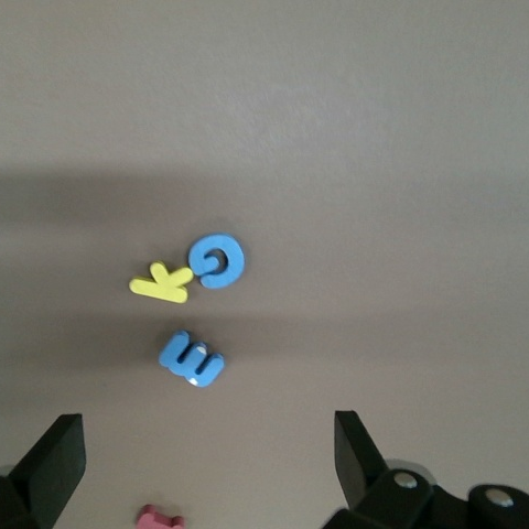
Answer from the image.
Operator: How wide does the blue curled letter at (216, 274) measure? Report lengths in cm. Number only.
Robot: 3.0
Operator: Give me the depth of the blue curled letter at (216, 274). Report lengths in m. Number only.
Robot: 0.253
